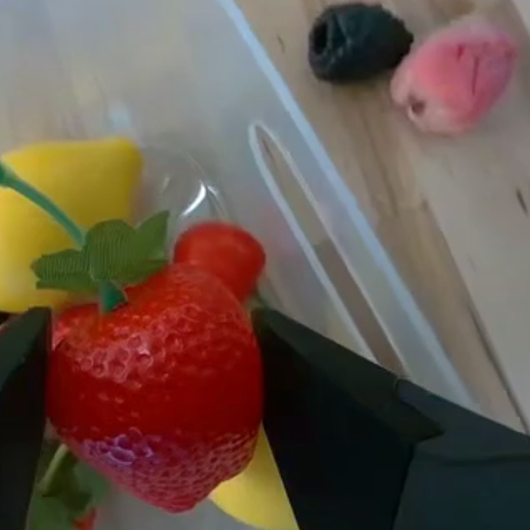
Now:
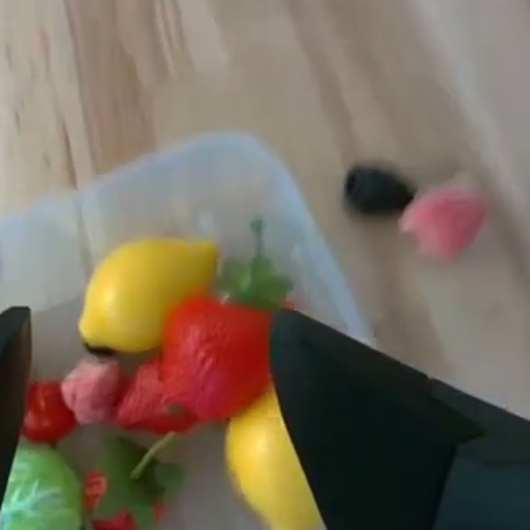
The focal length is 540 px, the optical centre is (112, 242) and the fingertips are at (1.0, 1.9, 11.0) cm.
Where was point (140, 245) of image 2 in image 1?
[21, 151]
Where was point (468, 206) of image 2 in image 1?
[491, 49]
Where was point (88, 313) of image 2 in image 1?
out of view
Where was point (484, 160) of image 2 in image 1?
out of view
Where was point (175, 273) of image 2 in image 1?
[78, 187]
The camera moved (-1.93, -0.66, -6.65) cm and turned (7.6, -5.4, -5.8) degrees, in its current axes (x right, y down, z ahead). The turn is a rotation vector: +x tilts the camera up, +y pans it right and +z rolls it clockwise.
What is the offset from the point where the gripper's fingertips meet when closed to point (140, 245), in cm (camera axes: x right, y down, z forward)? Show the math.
Match in image 1: (21, 151)
Lens distortion: small
With the camera's turn undone = (21, 151) rotated by (-7.6, 5.4, 5.8) degrees = (79, 218)
Disparity in x = 79 − 140 = -61 px
Pixels from centre = 79 − 112 = -33 px
Depth = (focal length × move right − pixels from centre × move ahead) ÷ disparity = (540 × (-1.93) − (-33) × (-6.65)) ÷ (-61) = (-1042.2 − 219.45) ÷ (-61) = -1261.65 ÷ (-61) = 20.7 cm
Right of the camera = (x − centre x) × depth ÷ focal length = (140 − 112) × 20.7 ÷ 540 = 1.1 cm
Down from the camera = (y − centre y) × depth ÷ focal length = (245 − 242) × 20.7 ÷ 540 = 0.1 cm
Offset = (right, down, depth) − fingertips = (1.1, 0.1, 20.7) − (1.0, 1.9, 11.0) = (0.1, -1.8, 9.7) cm
Between the fingers? no
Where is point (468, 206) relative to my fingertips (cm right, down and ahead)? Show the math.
Match in image 1: (491, 49)
Lens distortion: small
With the camera's turn undone = (491, 49) rotated by (-7.6, 5.4, 5.8) degrees = (573, 158)
Disparity in x = 573 − 468 = 105 px
Pixels from centre = 573 − 112 = 461 px
Depth = (focal length × move right − pixels from centre × move ahead) ÷ disparity = (540 × (-1.93) − 461 × (-6.65)) ÷ 105 = (-1042.2 − (-3065.65)) ÷ 105 = 2023.45 ÷ 105 = 19.3 cm
Right of the camera ≈ 12.9 cm
Down from the camera ≈ -1.3 cm
Offset = (right, down, depth) − fingertips = (12.9, -1.3, 19.3) − (1.0, 1.9, 11.0) = (11.9, -3.2, 8.3) cm
Between the fingers? no
